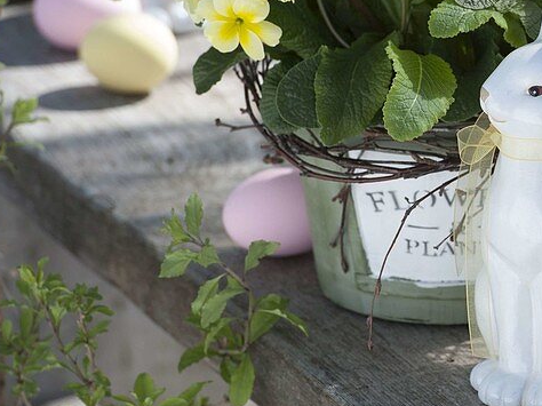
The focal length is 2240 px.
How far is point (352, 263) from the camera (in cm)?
109.3
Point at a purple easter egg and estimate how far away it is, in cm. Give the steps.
Position in the image: (270, 211)
Edge pixels: (232, 190), (310, 235)
Size in pixels = sqrt((310 - 232)^2 + (235 - 190)^2) = 90 px
Actual size ≈ 4.6 cm
Depth = focal length * actual size / size in pixels = 2240 * 4.6 / 90 = 114.5 cm
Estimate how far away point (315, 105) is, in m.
1.02
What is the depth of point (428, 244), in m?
1.07
